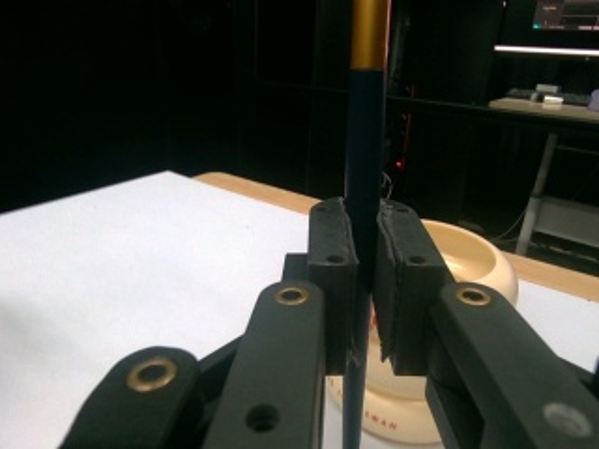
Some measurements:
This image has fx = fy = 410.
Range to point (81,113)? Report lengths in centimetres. 123 centimetres
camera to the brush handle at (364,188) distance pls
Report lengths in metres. 0.09 metres
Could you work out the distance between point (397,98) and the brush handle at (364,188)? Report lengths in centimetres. 115 centimetres
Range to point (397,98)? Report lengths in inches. 45 inches
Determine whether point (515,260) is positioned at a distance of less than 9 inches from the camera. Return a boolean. false
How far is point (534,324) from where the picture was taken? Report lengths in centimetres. 31 centimetres
